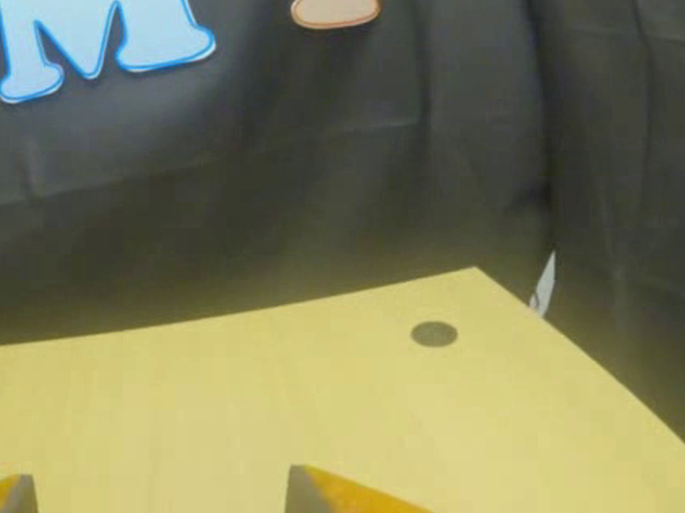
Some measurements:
Operator: Please determine how far apart the bench near (214, 418) and the spot at pixel (203, 198) are. Reply in plain English.
Robot: Somewhere around 43.2 centimetres.
Operator: Tell me which of the spot at pixel (203, 198) and the bench near (214, 418) sits nearer to the lens. Reply in plain English.
Robot: The bench near (214, 418), by the look of it.
Operator: Where along the depth axis is the spot at pixel (480, 317), counting from the camera? Reply in plain English.
Robot: Its depth is about 68.3 centimetres.
Operator: What depth does the camera see the spot at pixel (373, 478) at? Reply in plain English.
Robot: Around 42.8 centimetres.
Operator: is the camera less than 24 centimetres away from the spot at pixel (97, 379)
Robot: No
Operator: Work out how far the spot at pixel (460, 7) is from the camera's viewpoint. Reply in plain English.
Robot: I'd say 78.5 centimetres.
Operator: I'd like the distance from the camera to the spot at pixel (268, 141). Reply in plain English.
Robot: 79.8 centimetres.
